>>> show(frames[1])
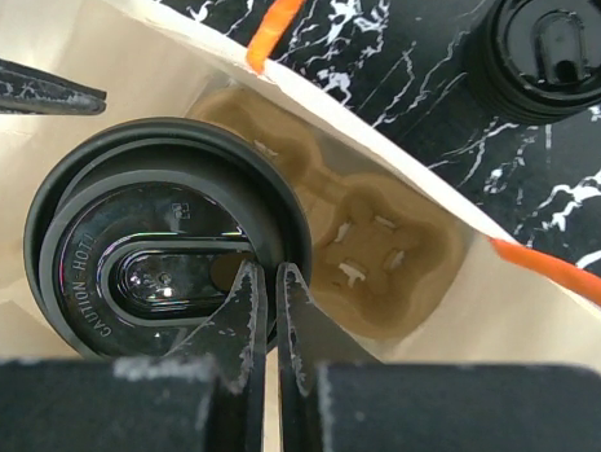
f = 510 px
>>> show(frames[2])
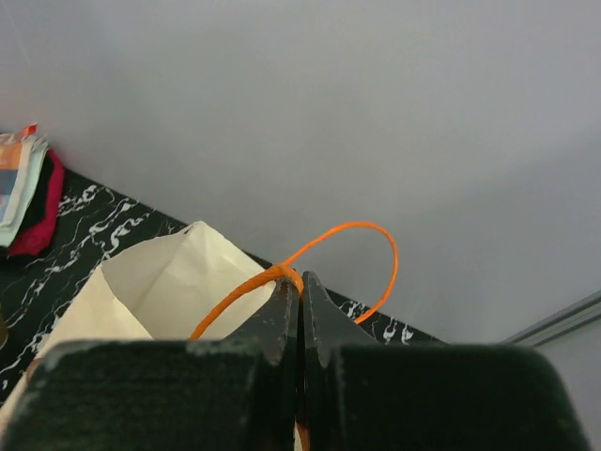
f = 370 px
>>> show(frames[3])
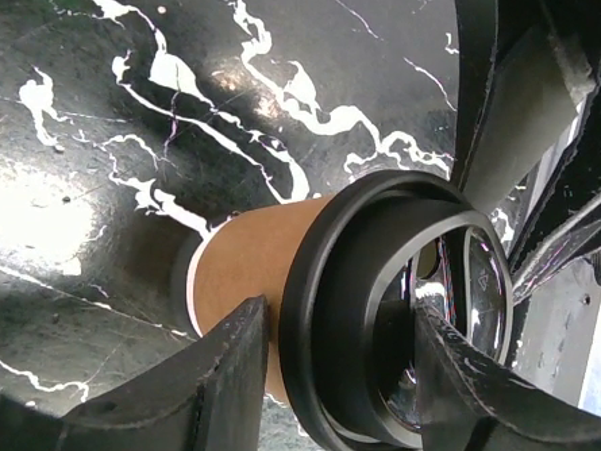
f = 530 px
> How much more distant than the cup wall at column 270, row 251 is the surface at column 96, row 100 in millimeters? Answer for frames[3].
36
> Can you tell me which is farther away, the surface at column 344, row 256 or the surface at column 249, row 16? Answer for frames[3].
surface at column 249, row 16
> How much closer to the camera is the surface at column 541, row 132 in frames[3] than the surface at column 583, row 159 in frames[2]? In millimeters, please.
251
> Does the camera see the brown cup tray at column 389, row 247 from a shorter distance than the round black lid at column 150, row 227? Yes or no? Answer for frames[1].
no
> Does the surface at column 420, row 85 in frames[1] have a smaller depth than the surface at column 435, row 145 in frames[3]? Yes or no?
no
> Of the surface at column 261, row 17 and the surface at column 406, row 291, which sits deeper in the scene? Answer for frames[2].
surface at column 406, row 291
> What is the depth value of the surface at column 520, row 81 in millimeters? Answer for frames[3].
152
